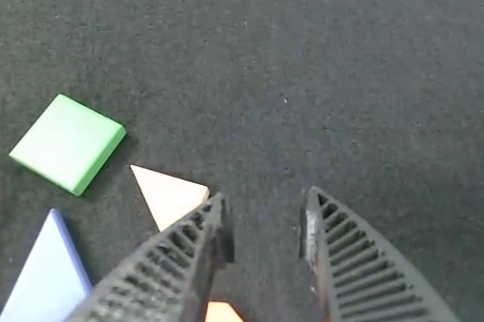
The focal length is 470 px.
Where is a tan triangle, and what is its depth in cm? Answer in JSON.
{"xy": [171, 194], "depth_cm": 19.6}
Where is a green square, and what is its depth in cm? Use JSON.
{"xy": [68, 141], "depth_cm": 20.4}
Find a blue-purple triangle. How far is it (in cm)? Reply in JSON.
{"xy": [47, 276], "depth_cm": 18.1}
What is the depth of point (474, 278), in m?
0.185
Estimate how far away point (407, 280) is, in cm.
9.5
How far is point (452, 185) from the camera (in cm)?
20.1
